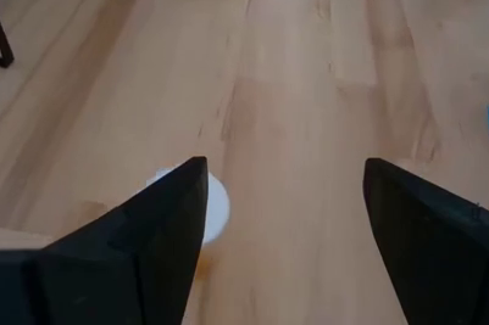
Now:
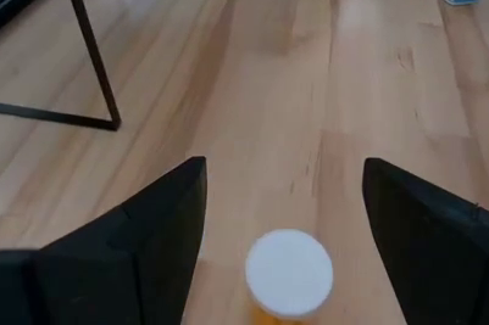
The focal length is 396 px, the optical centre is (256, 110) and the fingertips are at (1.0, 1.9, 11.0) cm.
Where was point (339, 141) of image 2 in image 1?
[253, 89]
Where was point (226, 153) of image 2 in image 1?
[132, 96]
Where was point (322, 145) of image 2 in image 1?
[235, 92]
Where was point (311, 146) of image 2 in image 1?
[223, 92]
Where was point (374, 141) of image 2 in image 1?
[288, 90]
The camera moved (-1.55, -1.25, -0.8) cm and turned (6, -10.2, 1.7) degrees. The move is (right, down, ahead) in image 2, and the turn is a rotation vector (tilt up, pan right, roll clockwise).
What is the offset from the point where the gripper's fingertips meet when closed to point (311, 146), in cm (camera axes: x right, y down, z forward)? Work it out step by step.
Match in image 1: (223, 92)
Lens distortion: small
With the camera's turn undone = (223, 92) rotated by (-6, 10.2, -1.7) degrees = (294, 134)
Disparity in x = 294 - 311 = -17 px
Pixels from centre = 294 - 256 = 38 px
Depth = (focal length · move right - pixels from centre · move ahead) / disparity = (396 · (-1.55) - 38 · (-0.8)) / (-17) = (-613.8 - (-30.4)) / (-17) = -583.4 / (-17) = 34.3 cm
Right of the camera = (x - centre x) · depth / focal length = (311 - 256) · 34.3 / 396 = 4.8 cm
Down from the camera = (y - centre y) · depth / focal length = (146 - 110) · 34.3 / 396 = 3.1 cm
From the fingertips = (right, down, depth) - fingertips = (4.8, 3.1, 34.3) - (1.0, 1.9, 11.0) = (3.8, 1.2, 23.3) cm
If I closed now, would that point be between the fingertips? no
